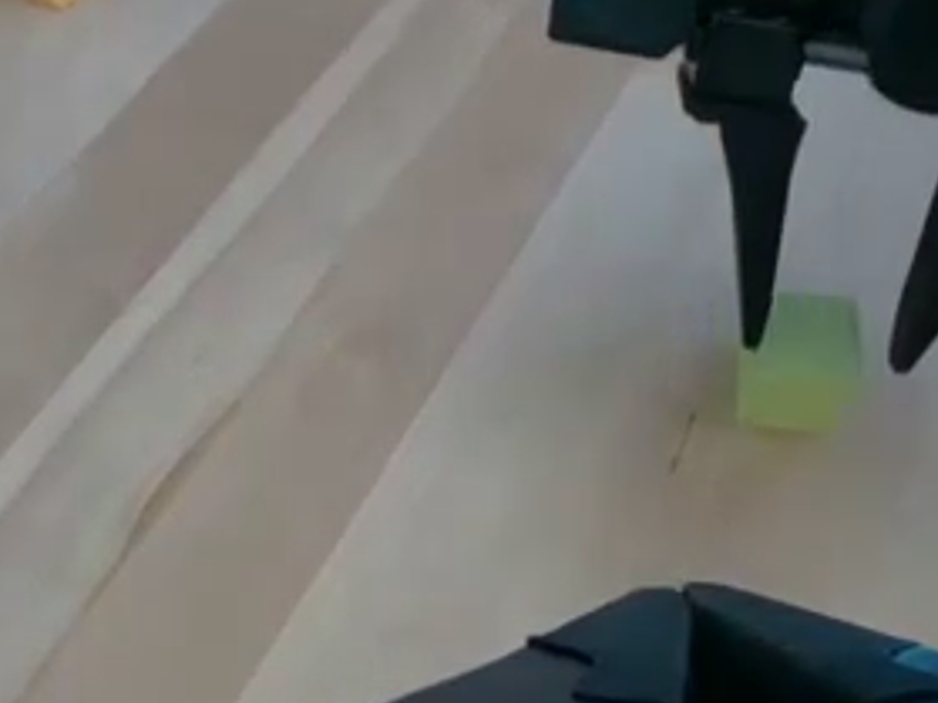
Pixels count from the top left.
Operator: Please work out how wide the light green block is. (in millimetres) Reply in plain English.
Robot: 38 mm, roughly.
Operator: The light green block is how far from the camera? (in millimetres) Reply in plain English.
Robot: It's 331 mm away.
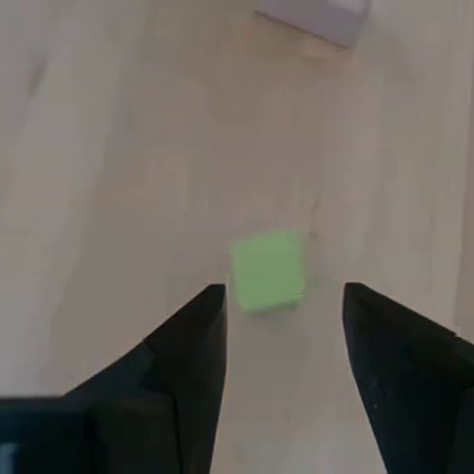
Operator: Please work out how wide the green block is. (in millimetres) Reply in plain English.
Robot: 36 mm, roughly.
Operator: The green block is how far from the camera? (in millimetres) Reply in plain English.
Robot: It's 204 mm away.
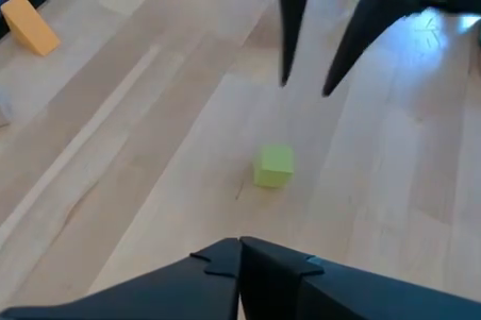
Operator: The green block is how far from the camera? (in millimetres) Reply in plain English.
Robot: It's 332 mm away.
